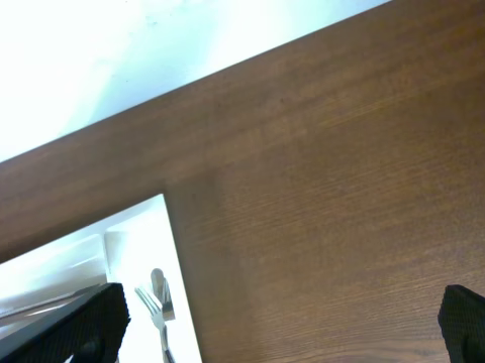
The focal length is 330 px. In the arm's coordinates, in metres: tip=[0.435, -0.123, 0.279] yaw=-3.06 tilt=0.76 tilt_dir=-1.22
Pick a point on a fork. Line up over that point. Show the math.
Fork: pixel (147, 297)
Spot straight below the gripper: (345, 286)
Error right in the picture ~ -0.245 m
Error up in the picture ~ -0.016 m
Picture right, in the arm's axes = (cos(yaw), sin(yaw)) = (cos(-3.06), sin(-3.06)) = (-0.997, -0.082)
Picture up, in the arm's axes = (-sin(yaw), cos(yaw)) = (0.082, -0.997)
Move = error right * picture right + error up * picture up = -0.245 * (-0.997, -0.082) + (-0.016) * (0.082, -0.997) = (0.243, 0.036) m
New position = tip + move = (0.435, -0.123) + (0.243, 0.036) = (0.678, -0.087) m
Distance to move = sqrt(0.243**2 + 0.036**2) = 0.246 m
Already lined up (within 0.02 m)? 0.246 >= 0.02, so no
